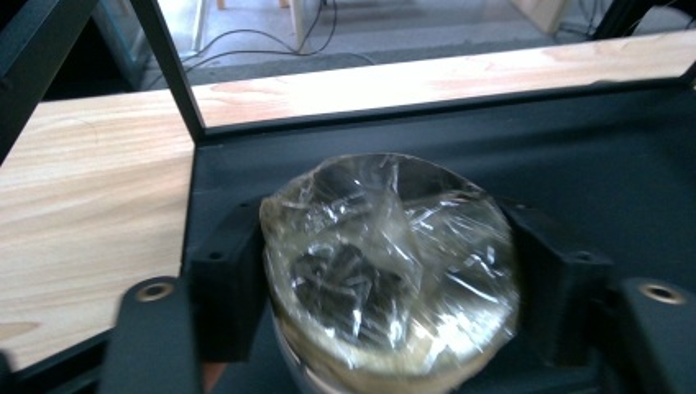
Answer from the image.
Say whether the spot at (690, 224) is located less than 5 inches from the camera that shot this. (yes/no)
no

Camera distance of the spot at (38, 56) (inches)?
3.6 inches

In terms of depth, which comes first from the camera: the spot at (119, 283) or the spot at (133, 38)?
the spot at (119, 283)

